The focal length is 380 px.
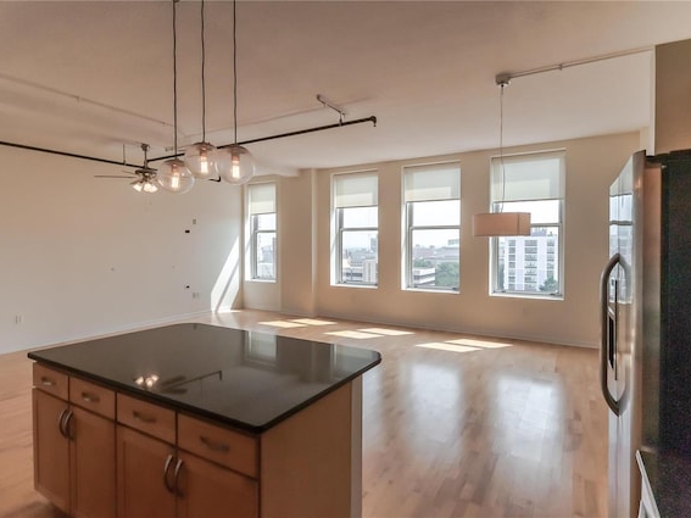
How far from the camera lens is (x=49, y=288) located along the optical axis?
5618 millimetres

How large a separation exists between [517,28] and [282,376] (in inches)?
107

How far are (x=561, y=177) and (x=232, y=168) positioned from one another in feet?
16.9

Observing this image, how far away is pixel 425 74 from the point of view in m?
3.30

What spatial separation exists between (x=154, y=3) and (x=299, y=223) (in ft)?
18.5

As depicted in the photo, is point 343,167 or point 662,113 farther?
point 343,167

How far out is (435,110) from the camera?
13.7ft

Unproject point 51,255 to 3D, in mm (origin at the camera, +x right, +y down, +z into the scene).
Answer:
(-4371, -54, 5637)

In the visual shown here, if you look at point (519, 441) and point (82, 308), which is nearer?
point (519, 441)

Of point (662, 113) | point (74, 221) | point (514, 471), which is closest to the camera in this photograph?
point (662, 113)

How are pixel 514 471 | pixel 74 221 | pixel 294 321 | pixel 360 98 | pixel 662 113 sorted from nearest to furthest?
pixel 662 113, pixel 514 471, pixel 360 98, pixel 74 221, pixel 294 321

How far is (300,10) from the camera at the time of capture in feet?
7.80

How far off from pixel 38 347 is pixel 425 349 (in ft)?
18.2

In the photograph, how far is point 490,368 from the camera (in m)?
4.46

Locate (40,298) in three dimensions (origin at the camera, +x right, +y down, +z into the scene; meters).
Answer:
(-4.44, 0.57, 5.52)

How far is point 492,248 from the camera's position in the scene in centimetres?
608

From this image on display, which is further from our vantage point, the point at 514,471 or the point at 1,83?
the point at 1,83

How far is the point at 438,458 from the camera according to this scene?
8.47 ft

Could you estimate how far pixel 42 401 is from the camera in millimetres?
1997

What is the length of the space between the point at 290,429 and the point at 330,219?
645 centimetres

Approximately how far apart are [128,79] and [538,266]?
227 inches

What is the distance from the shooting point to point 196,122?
453cm

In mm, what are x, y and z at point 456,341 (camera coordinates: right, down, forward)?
(1691, 1261, 5725)
